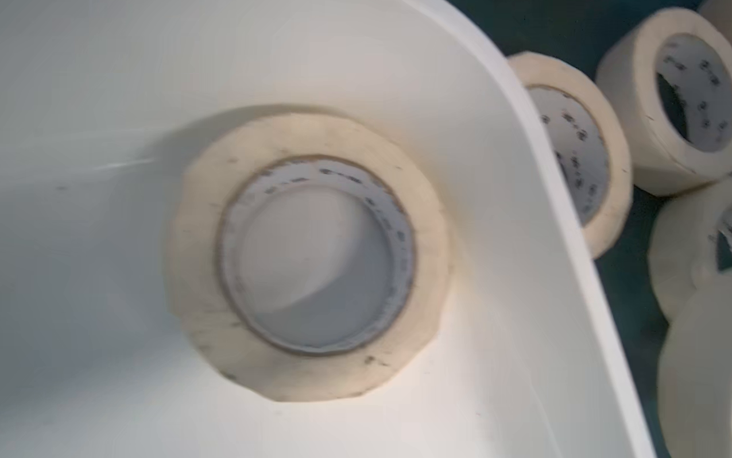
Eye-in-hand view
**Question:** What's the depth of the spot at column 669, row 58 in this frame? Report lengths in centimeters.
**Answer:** Around 25.1 centimeters

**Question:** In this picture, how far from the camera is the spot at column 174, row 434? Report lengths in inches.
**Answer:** Around 7.1 inches

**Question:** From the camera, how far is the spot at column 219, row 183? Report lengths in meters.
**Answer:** Around 0.164 meters

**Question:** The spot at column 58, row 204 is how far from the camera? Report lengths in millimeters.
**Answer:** Around 183 millimeters

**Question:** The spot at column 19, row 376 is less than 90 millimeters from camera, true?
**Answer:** No

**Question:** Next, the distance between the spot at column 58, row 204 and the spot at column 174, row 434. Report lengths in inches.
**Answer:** Around 4.0 inches

